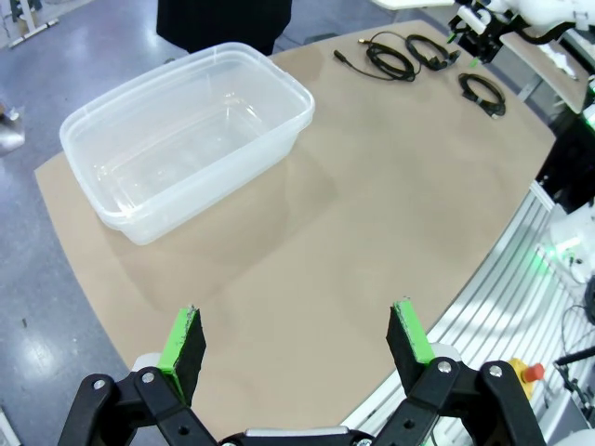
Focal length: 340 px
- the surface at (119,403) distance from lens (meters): 0.08
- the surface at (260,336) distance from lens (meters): 0.41
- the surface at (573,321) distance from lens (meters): 0.69
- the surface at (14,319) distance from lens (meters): 1.07
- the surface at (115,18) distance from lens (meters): 2.08
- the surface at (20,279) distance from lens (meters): 1.16
